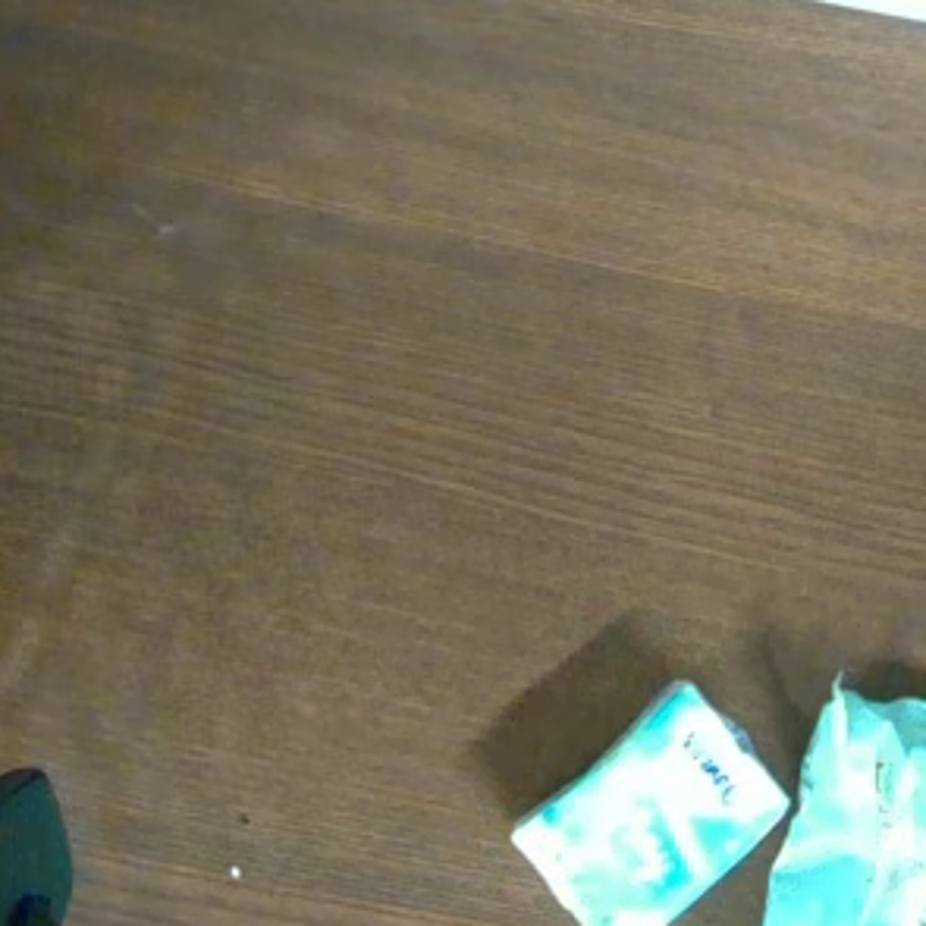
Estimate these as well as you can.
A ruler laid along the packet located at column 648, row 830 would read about 76 mm.
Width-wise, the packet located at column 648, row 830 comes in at 51 mm.
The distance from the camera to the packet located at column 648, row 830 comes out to 316 mm.
